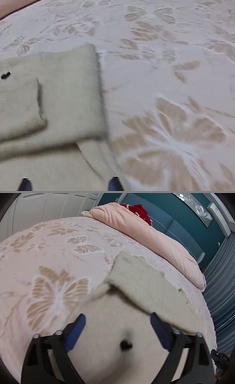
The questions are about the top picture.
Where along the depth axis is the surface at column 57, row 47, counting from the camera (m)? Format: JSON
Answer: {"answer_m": 0.37}
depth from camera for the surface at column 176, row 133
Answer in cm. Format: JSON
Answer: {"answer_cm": 21}
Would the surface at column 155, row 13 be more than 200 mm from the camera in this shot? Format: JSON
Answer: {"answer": true}
